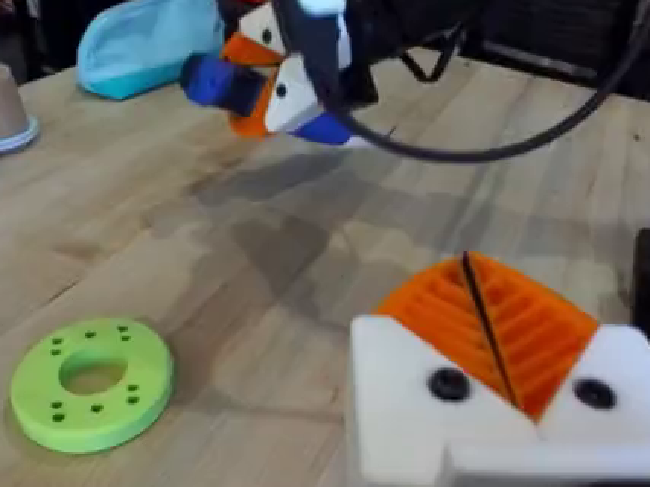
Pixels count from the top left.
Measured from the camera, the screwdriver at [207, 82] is 410 mm away.
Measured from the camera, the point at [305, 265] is 448 mm away.
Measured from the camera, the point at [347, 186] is 552 mm away.
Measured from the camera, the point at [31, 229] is 453 mm away.
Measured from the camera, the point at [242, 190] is 529 mm away.
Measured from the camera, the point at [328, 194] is 538 mm away.
